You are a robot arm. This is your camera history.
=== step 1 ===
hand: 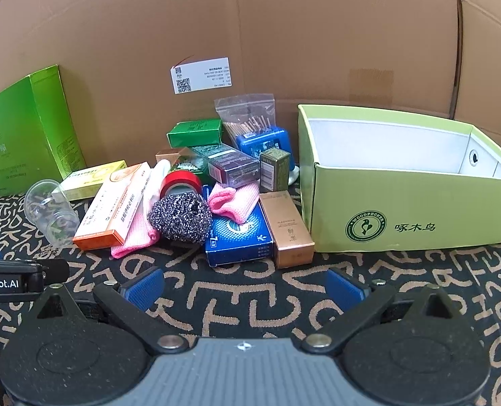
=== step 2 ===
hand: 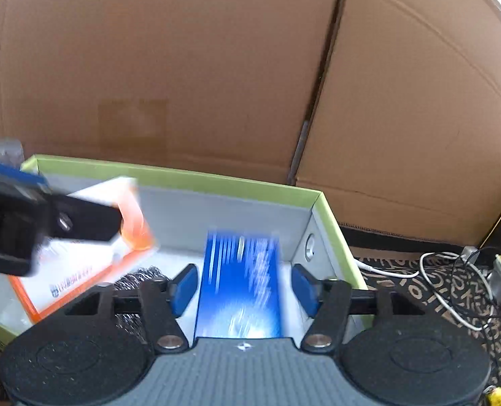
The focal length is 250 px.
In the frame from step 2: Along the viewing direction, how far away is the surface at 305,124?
The depth is 22.7 cm.
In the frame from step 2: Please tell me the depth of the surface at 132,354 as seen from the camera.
The camera is 4.6 cm from the surface at 132,354.
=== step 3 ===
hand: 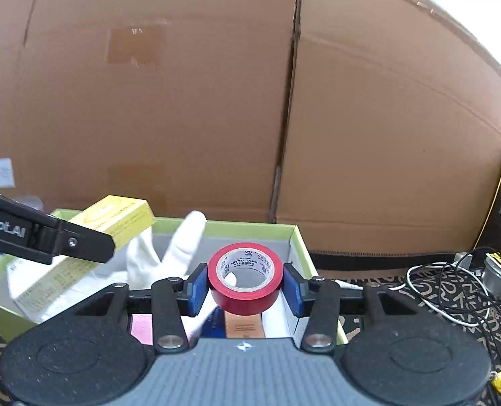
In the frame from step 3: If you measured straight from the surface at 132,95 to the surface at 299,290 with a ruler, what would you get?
24.8 cm
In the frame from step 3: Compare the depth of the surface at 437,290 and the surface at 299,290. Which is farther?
The surface at 437,290 lies farther out.
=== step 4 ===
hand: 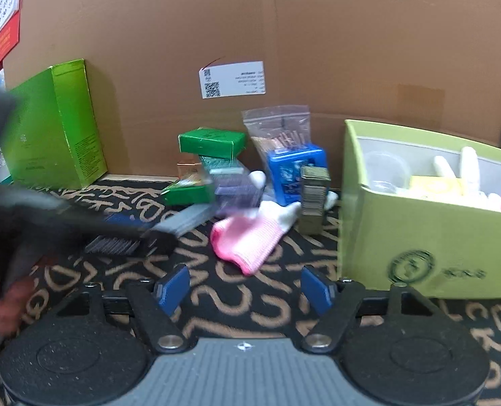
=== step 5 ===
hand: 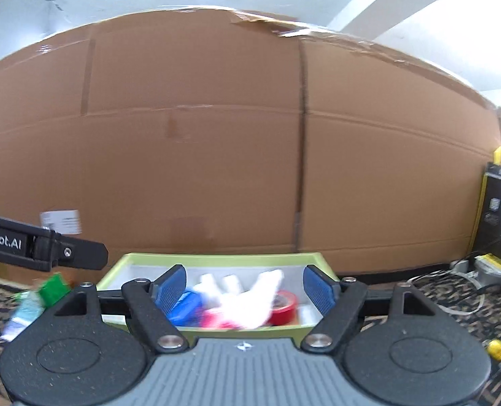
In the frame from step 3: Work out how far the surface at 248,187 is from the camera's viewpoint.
Somewhere near 28.9 cm.
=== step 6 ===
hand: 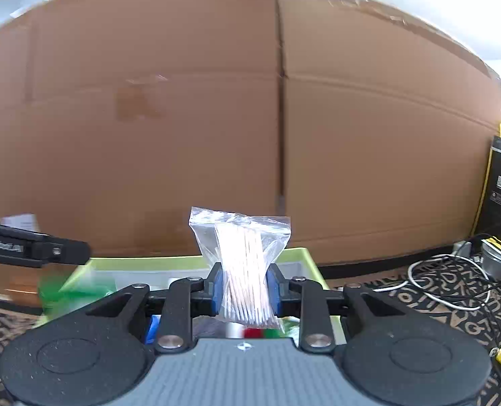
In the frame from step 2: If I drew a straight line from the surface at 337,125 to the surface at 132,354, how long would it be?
I get 24.0 cm.
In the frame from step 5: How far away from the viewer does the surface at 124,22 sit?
Its depth is about 28.5 cm.
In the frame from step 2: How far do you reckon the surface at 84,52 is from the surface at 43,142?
Around 10.8 cm.
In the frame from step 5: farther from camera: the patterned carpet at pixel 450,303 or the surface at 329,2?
The surface at 329,2 sits farther back.
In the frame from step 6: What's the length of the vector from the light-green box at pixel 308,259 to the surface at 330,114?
Roughly 18.5 cm in a straight line.
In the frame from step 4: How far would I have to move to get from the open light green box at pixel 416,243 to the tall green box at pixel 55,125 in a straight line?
44.5 cm or so.
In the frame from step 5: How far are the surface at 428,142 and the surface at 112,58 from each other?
Around 57.8 cm, point to point.
